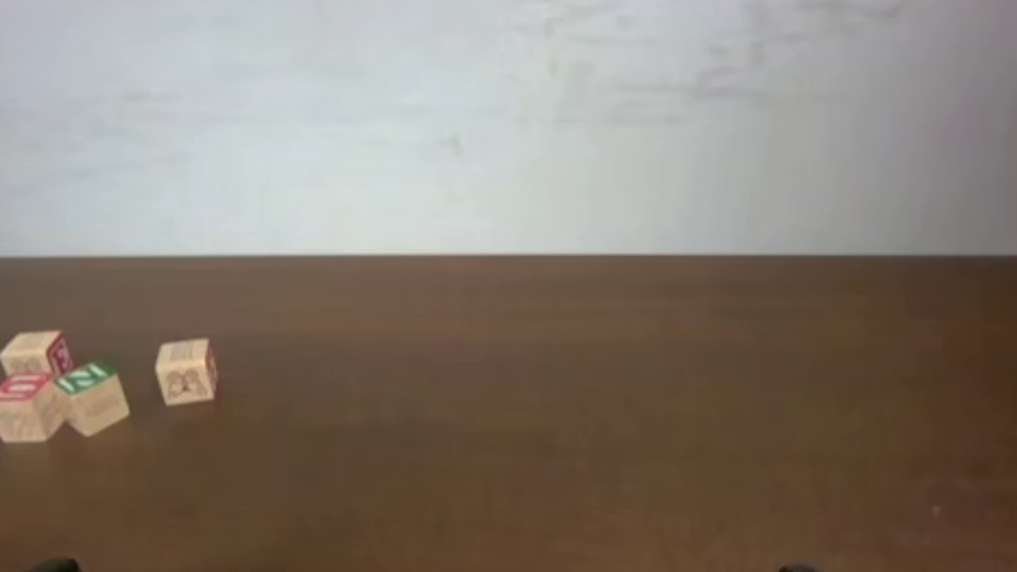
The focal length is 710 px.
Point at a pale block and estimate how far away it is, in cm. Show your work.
Position in the image: (184, 365)
Edge pixels: (181, 341), (190, 403)
Apparent size = √((190 − 181)² + (403 − 341)²) = 63 px
Physical size ≈ 4.0 cm
Depth = focal length × physical size / apparent size = 710 × 4.0 / 63 = 45.1 cm
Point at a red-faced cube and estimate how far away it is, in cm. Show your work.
Position in the image: (25, 404)
Edge pixels: (11, 375), (43, 440)
Apparent size = √((43 − 11)² + (440 − 375)²) = 72 px
Physical size ≈ 4.5 cm
Depth = focal length × physical size / apparent size = 710 × 4.5 / 72 = 44.4 cm
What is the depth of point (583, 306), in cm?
53.4
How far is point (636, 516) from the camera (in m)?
0.34
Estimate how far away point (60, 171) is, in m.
0.65
